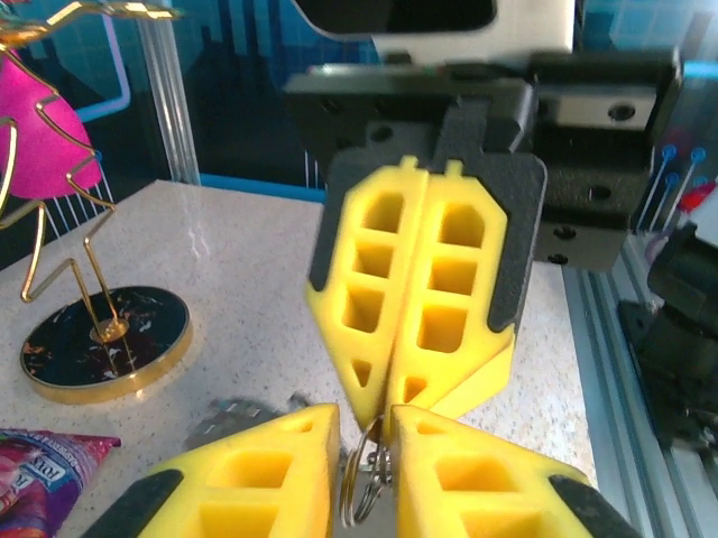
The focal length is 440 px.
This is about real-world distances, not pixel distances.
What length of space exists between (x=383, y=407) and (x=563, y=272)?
55.2 centimetres

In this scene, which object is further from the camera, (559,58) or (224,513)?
(559,58)

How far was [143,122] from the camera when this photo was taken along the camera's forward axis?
29.45 inches

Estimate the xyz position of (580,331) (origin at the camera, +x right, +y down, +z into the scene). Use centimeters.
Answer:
(24.8, 7.0, 48.5)

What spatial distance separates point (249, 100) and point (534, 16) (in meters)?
0.736

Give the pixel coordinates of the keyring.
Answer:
[360,489]

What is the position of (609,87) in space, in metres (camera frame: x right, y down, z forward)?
(0.061, -0.044, 0.105)

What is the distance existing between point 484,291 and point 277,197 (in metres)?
0.692

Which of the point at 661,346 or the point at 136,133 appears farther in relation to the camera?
the point at 136,133

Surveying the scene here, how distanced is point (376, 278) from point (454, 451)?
0.140 ft

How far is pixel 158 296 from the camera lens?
1.603ft

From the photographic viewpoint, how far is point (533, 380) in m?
0.420

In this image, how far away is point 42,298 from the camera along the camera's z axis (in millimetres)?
513

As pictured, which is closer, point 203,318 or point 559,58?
point 559,58

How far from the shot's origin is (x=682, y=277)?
1.190 feet

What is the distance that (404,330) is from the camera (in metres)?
0.097

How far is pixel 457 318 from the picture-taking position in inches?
3.81

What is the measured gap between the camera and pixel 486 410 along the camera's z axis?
39.0 centimetres
